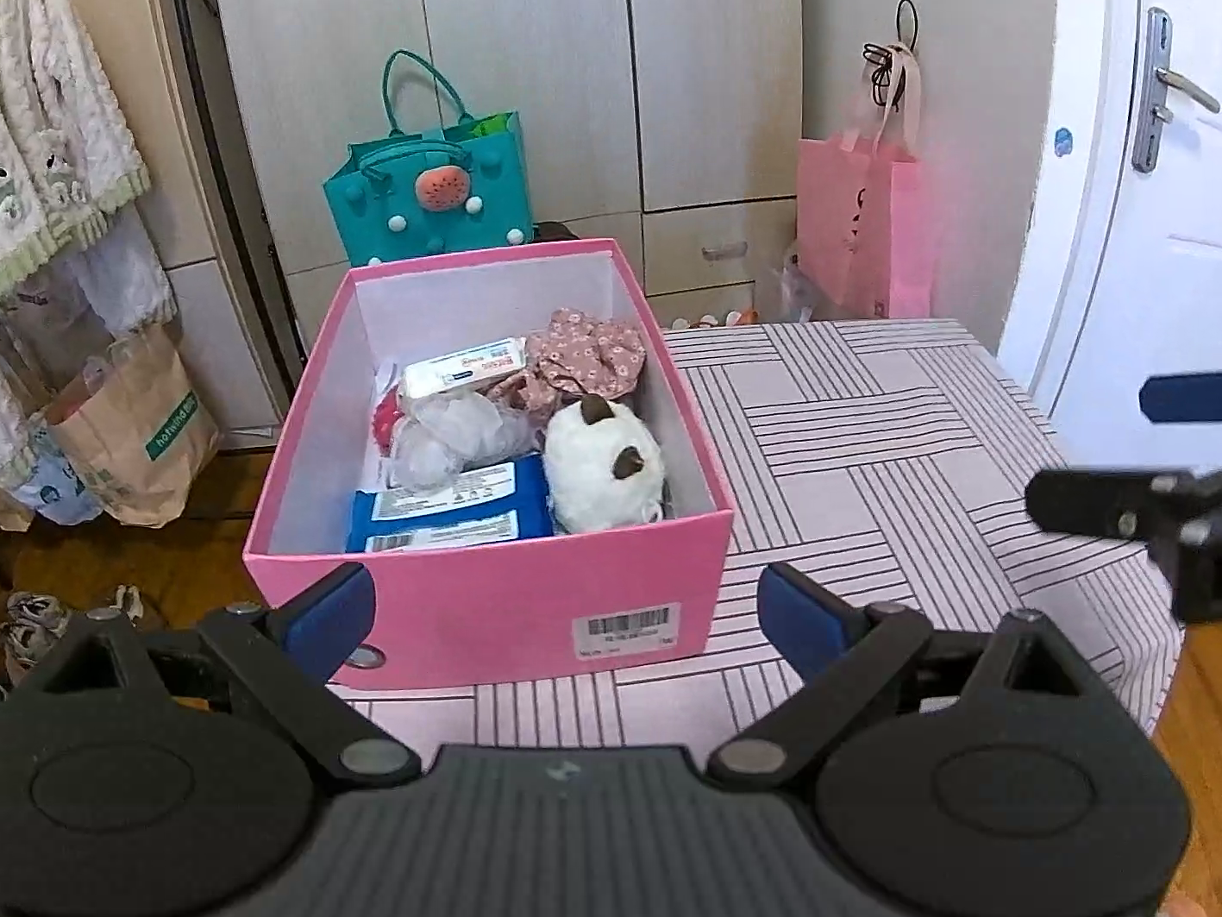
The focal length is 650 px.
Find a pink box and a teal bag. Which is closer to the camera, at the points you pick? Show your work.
Pink box: pixel (486, 612), depth ≈ 26.5 cm
Teal bag: pixel (443, 188), depth ≈ 89.0 cm
Compare the depths: 26.5 < 89.0
Answer: pink box
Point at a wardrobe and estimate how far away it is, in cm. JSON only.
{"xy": [635, 21], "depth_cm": 96.9}
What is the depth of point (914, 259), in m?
0.803
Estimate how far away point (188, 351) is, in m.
1.316
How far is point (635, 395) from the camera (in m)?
0.439
